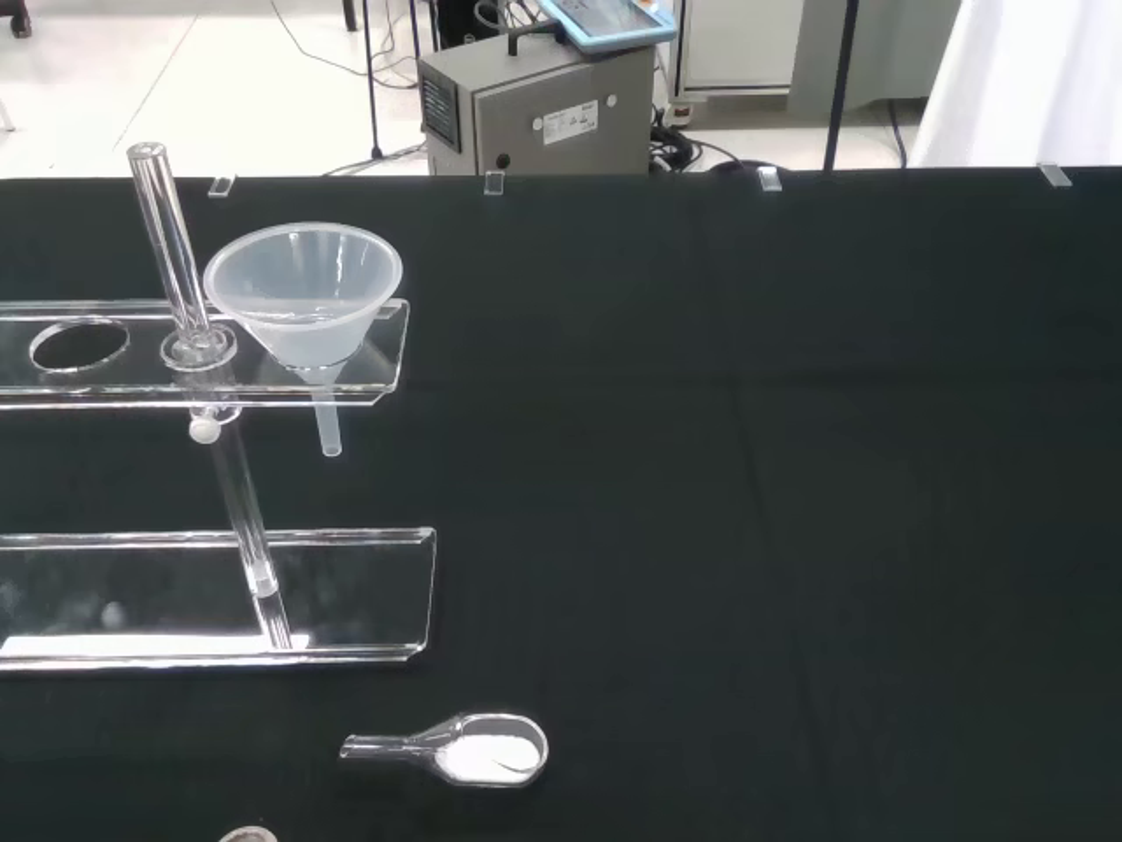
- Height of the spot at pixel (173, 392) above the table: 18.3cm.
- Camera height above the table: 49.8cm.
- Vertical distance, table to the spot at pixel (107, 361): 18.9cm.
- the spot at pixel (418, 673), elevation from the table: 0.0cm.
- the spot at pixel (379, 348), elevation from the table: 18.7cm.
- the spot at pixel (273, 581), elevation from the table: 1.5cm.
